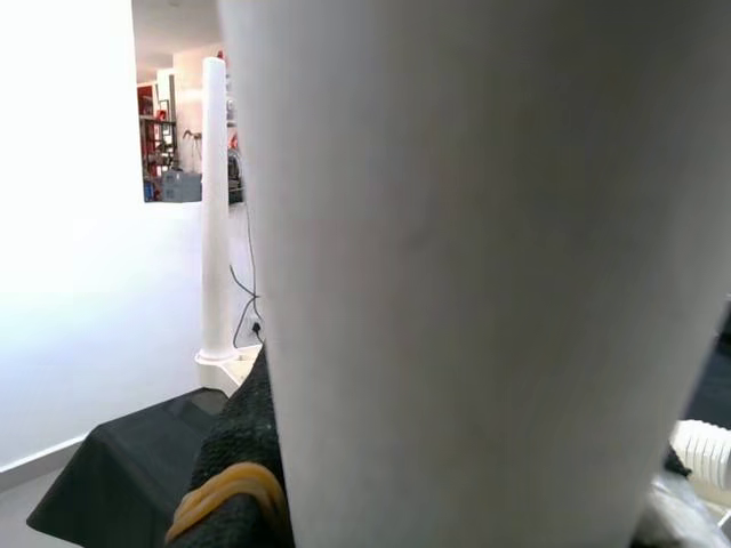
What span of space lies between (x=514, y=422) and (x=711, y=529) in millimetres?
35

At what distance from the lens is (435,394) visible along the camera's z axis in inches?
2.07

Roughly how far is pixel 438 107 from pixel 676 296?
0.109ft

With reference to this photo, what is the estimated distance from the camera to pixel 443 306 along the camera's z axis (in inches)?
1.93

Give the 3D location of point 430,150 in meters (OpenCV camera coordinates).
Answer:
(0.006, -0.011, 0.045)

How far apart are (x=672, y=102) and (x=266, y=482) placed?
6.7cm

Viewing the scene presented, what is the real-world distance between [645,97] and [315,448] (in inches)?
2.18

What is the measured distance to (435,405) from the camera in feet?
0.174

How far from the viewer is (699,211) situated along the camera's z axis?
46 millimetres

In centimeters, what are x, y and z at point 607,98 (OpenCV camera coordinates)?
(2.2, -1.5, 4.1)

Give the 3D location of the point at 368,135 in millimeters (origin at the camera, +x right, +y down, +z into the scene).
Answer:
(0, -13, 46)

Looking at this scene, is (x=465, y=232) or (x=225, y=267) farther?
(x=225, y=267)

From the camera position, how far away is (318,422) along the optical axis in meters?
0.060

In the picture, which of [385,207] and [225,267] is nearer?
[385,207]

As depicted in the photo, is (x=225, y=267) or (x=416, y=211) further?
(x=225, y=267)

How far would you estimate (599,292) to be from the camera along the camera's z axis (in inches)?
1.85

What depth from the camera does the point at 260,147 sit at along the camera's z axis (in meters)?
0.054

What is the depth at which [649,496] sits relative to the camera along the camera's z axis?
0.210ft

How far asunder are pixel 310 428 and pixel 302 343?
1.3 centimetres

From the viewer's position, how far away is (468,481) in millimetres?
56
